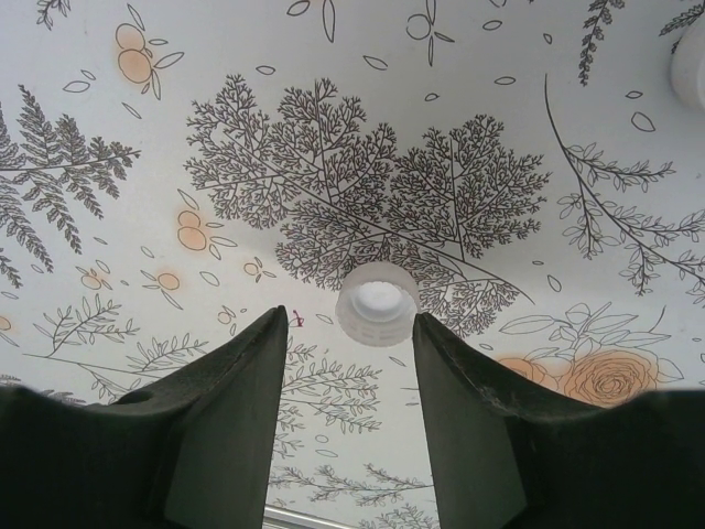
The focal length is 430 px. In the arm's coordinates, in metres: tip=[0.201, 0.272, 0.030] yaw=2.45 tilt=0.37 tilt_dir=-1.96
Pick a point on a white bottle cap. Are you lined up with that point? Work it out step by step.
White bottle cap: pixel (377, 304)
Going straight down, the gripper lands at: (355, 292)
Error right in the picture ≈ 0.008 m
Error up in the picture ≈ -0.005 m
Picture right, in the arm's axes = (cos(yaw), sin(yaw)) = (cos(2.45), sin(2.45)) = (-0.770, 0.638)
Picture up, in the arm's axes = (-sin(yaw), cos(yaw)) = (-0.638, -0.770)
Move = error right × picture right + error up × picture up = 0.008 × (-0.770, 0.638) + (-0.005) × (-0.638, -0.770) = (-0.003, 0.009) m
Target = tip + move = (0.201, 0.272) + (-0.003, 0.009) = (0.198, 0.281) m
Length of the move = √((-0.003)² + 0.009²) = 0.009 m
Lined up (within 0.02 m)? 0.009 < 0.02, so yes
